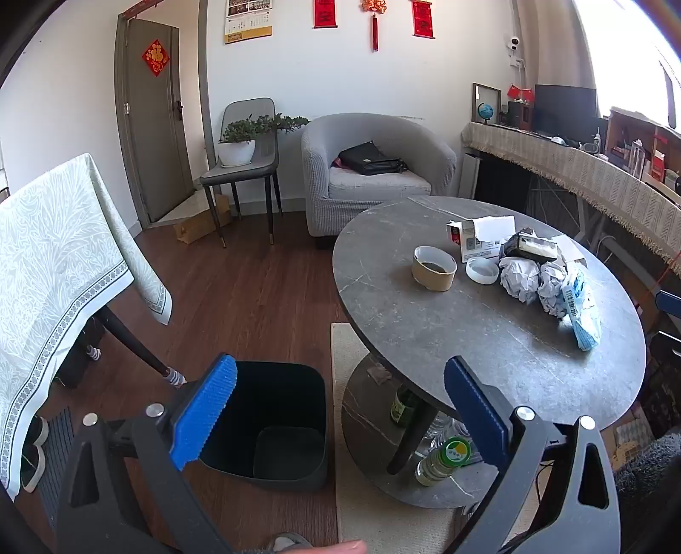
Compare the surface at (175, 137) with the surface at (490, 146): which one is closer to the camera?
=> the surface at (490, 146)
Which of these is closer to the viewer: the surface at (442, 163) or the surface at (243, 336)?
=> the surface at (243, 336)
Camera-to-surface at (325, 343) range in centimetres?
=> approximately 85.9 centimeters
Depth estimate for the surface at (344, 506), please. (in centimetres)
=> approximately 43.9 centimeters
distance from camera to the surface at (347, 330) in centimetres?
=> approximately 90.1 centimeters
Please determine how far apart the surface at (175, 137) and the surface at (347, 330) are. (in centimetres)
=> approximately 254.6 centimeters
